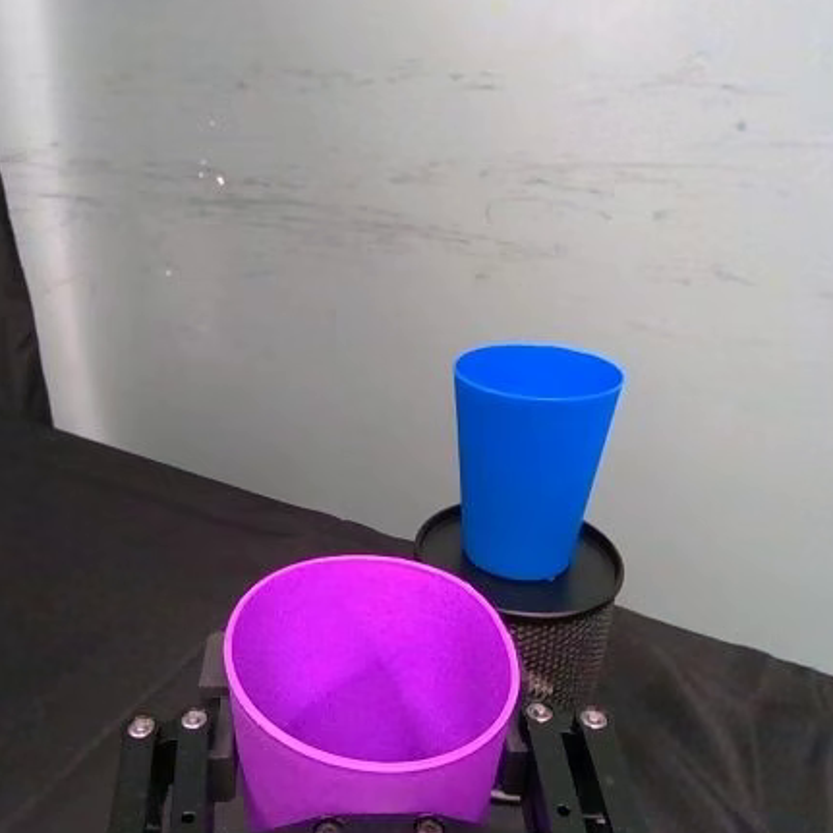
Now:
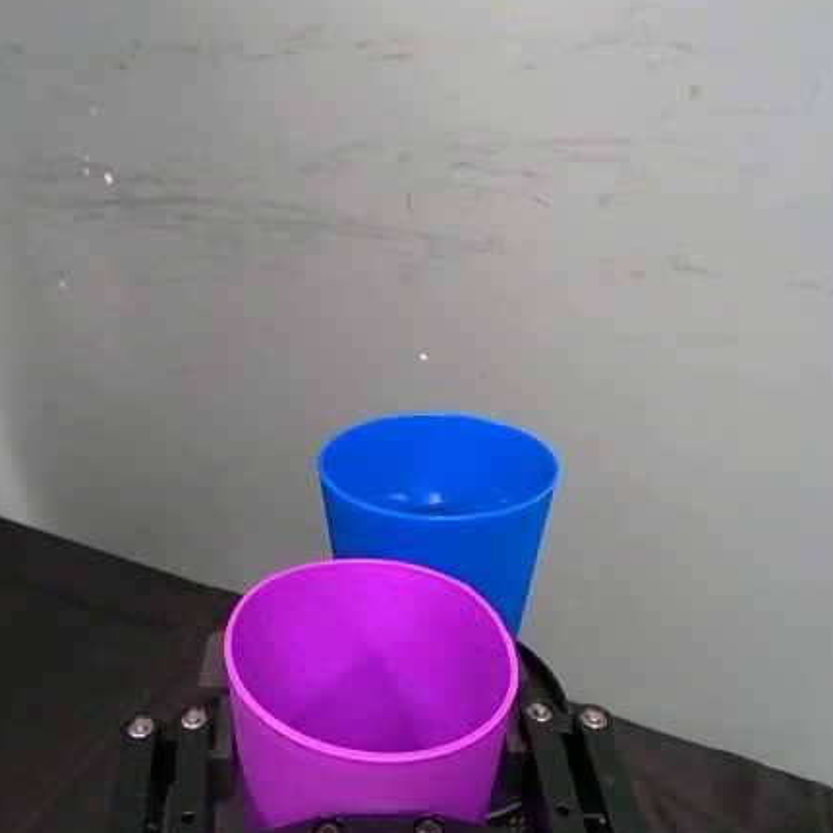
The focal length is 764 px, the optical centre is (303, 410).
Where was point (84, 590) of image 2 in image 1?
[211, 508]
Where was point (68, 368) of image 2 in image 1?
[165, 347]
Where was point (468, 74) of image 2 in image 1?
[547, 104]
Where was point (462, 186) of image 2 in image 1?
[536, 199]
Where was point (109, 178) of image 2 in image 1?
[221, 181]
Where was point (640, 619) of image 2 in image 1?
[673, 592]
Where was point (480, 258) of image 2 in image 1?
[547, 262]
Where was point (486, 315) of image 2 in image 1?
[549, 313]
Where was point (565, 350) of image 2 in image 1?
[618, 346]
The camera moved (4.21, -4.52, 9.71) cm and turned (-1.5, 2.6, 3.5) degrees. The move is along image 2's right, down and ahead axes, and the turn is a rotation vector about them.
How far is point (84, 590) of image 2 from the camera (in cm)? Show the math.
Same point in image 1: (211, 508)
Lens distortion: small
Without the rotation = (211, 508) rotated by (1.5, -2.6, -3.5) degrees = (182, 495)
Disparity in x = 182 - 84 = 98 px
Pixels from centre = 182 - 303 = -121 px
Depth = (focal length * move right - pixels from centre * move ahead) / disparity = (764 * 4.21 - (-121) * 9.71) / 98 = (3216.44 - (-1174.91)) / 98 = 4391.35 / 98 = 44.8 cm
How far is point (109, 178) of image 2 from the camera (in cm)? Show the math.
Same point in image 1: (221, 181)
Lens distortion: small
Without the rotation = (221, 181) rotated by (1.5, -2.6, -3.5) degrees = (170, 164)
Disparity in x = 170 - 109 = 61 px
Pixels from centre = 170 - 303 = -133 px
Depth = (focal length * move right - pixels from centre * move ahead) / disparity = (764 * 4.21 - (-133) * 9.71) / 61 = (3216.44 - (-1291.43)) / 61 = 4507.87 / 61 = 73.9 cm
